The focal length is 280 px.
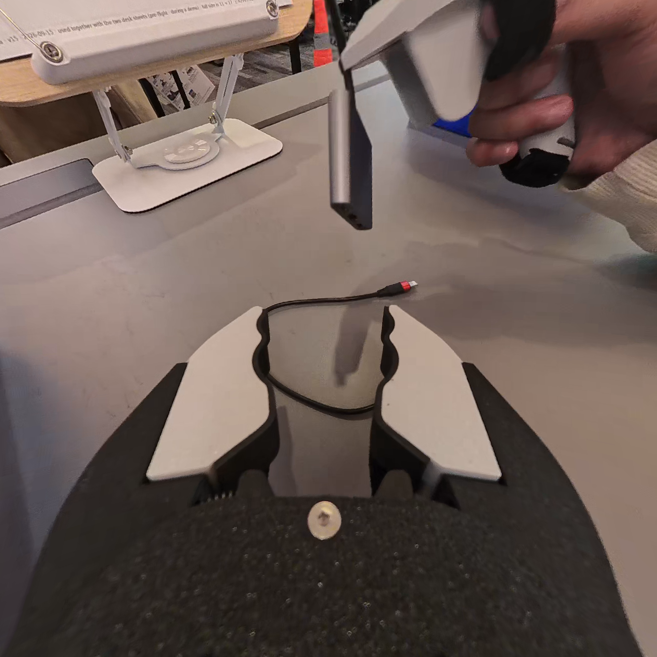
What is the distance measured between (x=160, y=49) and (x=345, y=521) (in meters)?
0.35

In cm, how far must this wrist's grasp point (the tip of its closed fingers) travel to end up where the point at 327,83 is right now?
60.2

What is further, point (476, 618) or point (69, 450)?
point (69, 450)

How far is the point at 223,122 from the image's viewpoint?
0.40 meters

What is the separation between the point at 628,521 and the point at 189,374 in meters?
0.21

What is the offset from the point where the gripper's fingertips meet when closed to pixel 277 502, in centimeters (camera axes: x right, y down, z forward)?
(-0.8, 4.2, -9.1)

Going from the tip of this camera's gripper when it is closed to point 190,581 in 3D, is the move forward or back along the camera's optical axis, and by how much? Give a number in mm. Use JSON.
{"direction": "back", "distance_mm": 101}

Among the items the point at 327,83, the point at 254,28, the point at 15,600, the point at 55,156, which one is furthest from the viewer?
the point at 327,83

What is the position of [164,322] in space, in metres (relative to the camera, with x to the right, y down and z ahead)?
(-0.134, -0.005, 0.224)

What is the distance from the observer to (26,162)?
406 mm

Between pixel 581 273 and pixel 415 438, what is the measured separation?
10.12 inches

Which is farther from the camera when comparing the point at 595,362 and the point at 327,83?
the point at 327,83

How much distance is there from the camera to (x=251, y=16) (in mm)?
250

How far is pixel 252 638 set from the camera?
1.46 inches

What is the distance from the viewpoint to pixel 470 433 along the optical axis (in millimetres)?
68

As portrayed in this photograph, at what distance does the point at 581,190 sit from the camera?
0.591 feet

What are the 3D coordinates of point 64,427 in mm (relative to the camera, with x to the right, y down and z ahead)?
(-172, 64, 179)

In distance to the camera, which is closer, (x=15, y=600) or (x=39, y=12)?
(x=15, y=600)

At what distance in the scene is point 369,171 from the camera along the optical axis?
0.517 feet

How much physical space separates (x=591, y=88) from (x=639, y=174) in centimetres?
5.6

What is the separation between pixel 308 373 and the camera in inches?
7.54

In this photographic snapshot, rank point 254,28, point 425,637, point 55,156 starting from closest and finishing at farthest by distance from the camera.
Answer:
point 425,637
point 254,28
point 55,156

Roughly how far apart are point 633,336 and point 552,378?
0.07 metres

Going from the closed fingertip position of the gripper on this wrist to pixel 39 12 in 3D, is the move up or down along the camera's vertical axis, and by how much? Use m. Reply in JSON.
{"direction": "up", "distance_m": 0.216}

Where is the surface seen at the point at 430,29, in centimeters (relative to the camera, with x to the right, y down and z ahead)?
(4.7, -13.9, 12.8)

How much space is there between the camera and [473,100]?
145mm

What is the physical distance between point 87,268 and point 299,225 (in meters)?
0.21
